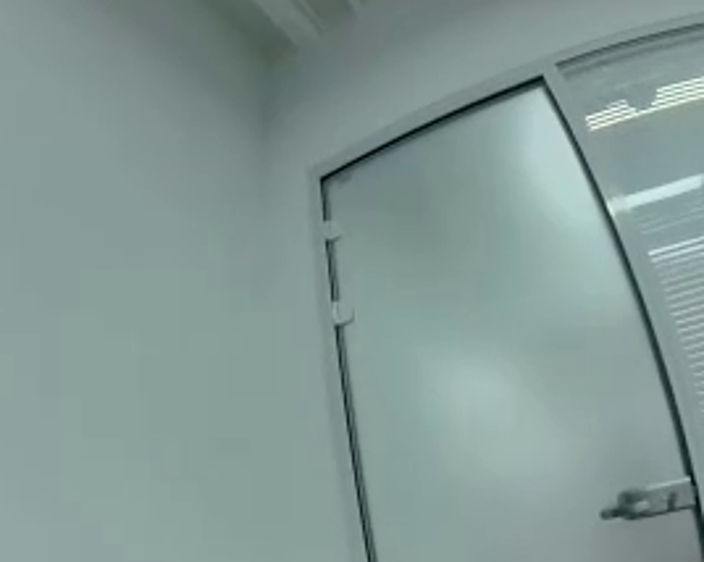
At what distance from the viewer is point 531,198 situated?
105.8 cm

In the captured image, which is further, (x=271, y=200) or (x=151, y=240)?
(x=271, y=200)

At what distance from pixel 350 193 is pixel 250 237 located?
398 mm

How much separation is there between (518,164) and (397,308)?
0.559m

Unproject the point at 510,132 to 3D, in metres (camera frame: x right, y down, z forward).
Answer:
(0.471, -0.478, 1.182)

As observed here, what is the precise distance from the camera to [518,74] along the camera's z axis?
1231 mm

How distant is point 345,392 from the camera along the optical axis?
3.734ft

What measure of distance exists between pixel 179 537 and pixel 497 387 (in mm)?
869

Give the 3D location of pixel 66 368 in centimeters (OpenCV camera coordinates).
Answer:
(-64.1, 16.0, 80.2)

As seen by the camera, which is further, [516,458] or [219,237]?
[219,237]

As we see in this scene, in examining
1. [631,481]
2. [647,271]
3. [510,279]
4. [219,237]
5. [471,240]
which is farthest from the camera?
[219,237]

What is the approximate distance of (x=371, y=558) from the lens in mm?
898

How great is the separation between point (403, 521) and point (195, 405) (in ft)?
2.108

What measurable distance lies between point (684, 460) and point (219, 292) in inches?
53.61

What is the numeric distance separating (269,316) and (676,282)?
4.063 feet

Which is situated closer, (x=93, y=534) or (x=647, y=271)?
(x=93, y=534)

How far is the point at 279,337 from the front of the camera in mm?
1334

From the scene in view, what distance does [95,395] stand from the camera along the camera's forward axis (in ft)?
2.714

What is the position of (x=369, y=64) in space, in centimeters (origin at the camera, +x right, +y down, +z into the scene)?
(5.0, -92.3, 167.7)

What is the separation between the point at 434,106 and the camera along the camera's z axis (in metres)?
1.366

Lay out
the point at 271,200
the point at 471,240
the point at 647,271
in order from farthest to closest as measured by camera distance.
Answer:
the point at 271,200 → the point at 471,240 → the point at 647,271

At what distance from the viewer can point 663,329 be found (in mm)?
728

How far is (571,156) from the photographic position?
1043 mm
